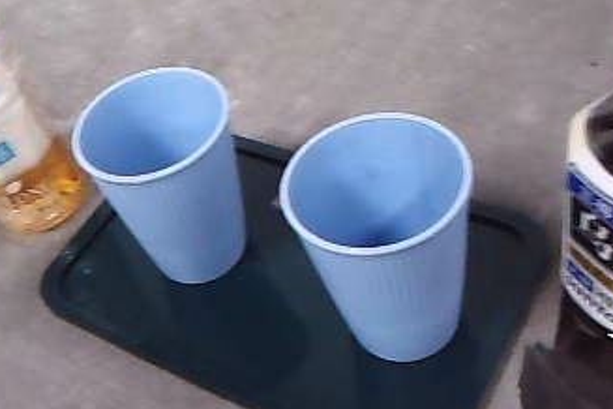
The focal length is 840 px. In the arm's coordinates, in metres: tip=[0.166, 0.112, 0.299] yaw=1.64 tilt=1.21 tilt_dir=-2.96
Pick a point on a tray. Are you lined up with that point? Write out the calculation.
Tray: pixel (274, 351)
Going straight down, the gripper lands: below the picture
Gap right in the picture ≈ -0.054 m
Gap up in the picture ≈ 0.192 m
Picture right, in the arm's axes = (cos(yaw), sin(yaw)) = (cos(1.64), sin(1.64)) = (-0.069, 0.998)
Picture up, in the arm's axes = (-sin(yaw), cos(yaw)) = (-0.998, -0.069)
Move = gap right × picture right + gap up × picture up = -0.054 × (-0.069, 0.998) + 0.192 × (-0.998, -0.069) = (-0.188, -0.067) m
Target = tip + move = (0.166, 0.112) + (-0.188, -0.067) = (-0.022, 0.045) m
Length of the move = √((-0.188)² + (-0.067)²) = 0.200 m
Lined up (within 0.02 m)? 0.200 ≥ 0.02, so no
